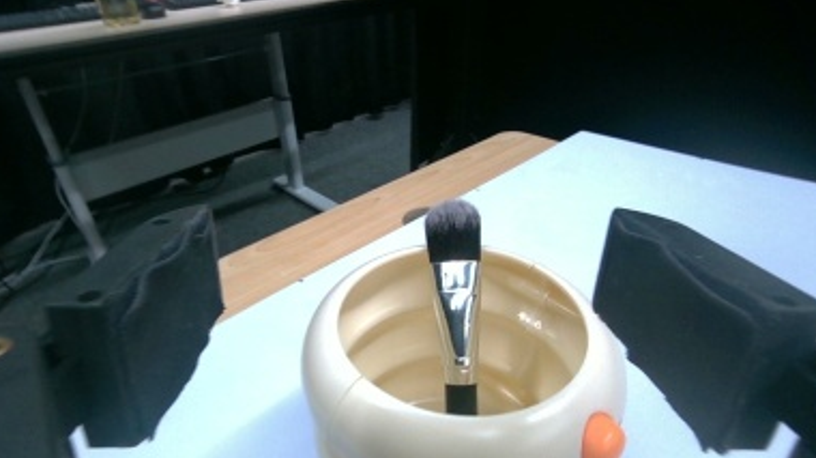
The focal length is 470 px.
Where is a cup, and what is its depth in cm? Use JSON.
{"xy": [522, 456], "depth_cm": 11.6}
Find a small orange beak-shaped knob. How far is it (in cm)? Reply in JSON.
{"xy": [604, 437], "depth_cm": 11.9}
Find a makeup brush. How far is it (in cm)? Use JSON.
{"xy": [454, 218], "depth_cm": 17.3}
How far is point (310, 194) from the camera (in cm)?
181.9
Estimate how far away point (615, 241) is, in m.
0.094
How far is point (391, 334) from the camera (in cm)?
20.3
